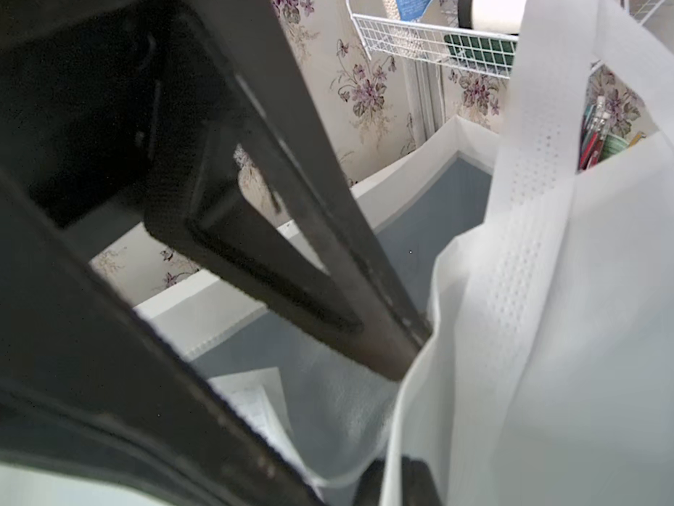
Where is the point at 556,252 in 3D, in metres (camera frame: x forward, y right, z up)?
(0.110, 0.052, 0.000)

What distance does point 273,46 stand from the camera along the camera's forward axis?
0.092 meters

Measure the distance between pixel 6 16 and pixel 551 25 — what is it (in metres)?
0.112

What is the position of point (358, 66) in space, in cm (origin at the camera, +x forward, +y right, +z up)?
(73.2, 3.6, 27.0)

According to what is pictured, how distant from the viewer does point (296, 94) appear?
9.2 centimetres

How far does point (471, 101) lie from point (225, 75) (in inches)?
28.74

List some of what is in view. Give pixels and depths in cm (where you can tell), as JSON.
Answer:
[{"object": "pencil cup", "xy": [602, 136]}, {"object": "strap handle", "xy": [553, 197], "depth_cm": 11.1}]

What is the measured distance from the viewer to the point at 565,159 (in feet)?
0.363

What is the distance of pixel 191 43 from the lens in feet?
0.284

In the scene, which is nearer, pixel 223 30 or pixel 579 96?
pixel 223 30

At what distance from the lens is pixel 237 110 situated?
0.298 ft

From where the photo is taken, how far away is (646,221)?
13.1cm

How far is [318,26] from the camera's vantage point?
2.215ft

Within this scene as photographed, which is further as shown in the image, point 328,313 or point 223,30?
point 328,313

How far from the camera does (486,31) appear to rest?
1.344 ft
